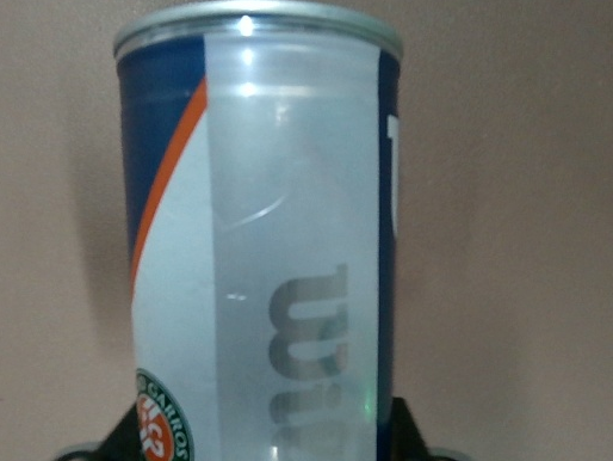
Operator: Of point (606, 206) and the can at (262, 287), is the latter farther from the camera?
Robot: No
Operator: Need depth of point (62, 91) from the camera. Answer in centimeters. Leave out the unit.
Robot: 16.2
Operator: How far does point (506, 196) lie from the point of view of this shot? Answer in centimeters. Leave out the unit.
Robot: 17.0
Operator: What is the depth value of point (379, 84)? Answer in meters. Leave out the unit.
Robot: 0.097
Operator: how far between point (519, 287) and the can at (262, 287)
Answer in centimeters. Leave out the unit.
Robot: 12.1
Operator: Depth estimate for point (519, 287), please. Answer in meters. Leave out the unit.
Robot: 0.173
